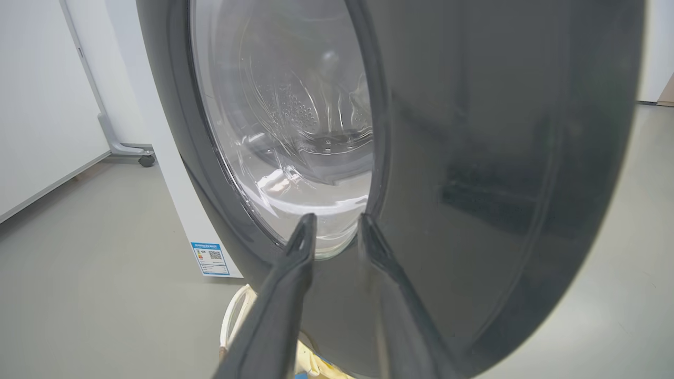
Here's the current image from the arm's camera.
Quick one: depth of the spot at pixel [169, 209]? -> About 0.846 metres.
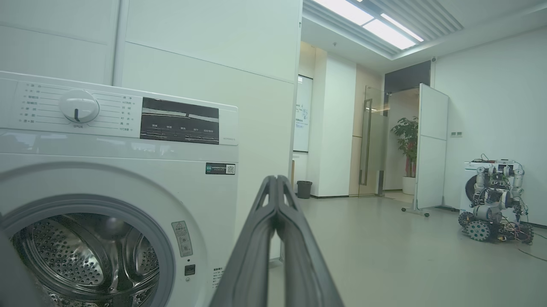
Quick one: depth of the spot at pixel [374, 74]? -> About 4.055 metres.
